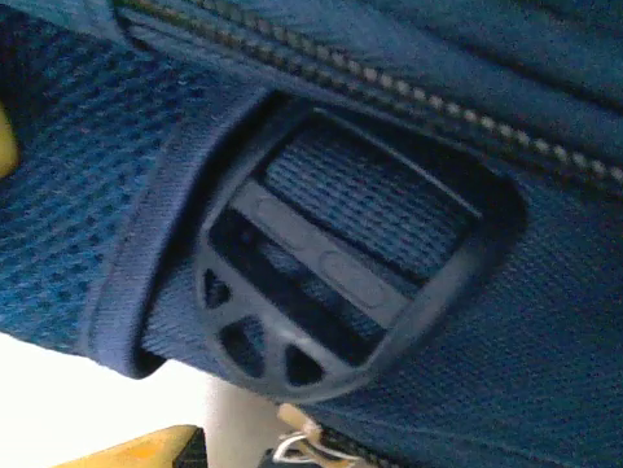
range to the black strap buckle at (352, 253) - 6 cm
depth at pixel (487, 381) - 7 cm
deeper object, pixel (20, 466) vs pixel (114, 135) - pixel (20, 466)
